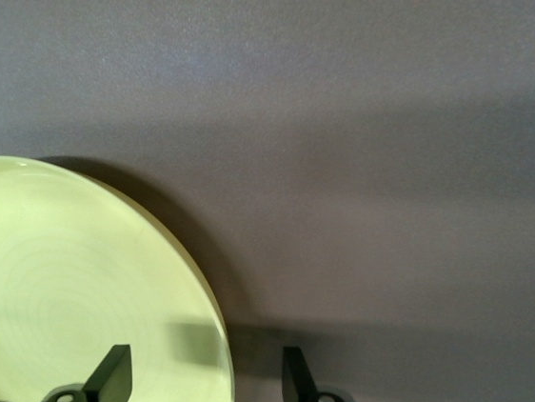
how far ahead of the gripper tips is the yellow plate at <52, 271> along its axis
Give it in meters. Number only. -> 0.017
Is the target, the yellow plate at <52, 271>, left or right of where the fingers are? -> left
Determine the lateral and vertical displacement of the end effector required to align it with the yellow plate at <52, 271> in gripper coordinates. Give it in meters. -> 0.076 to the left, then 0.038 up
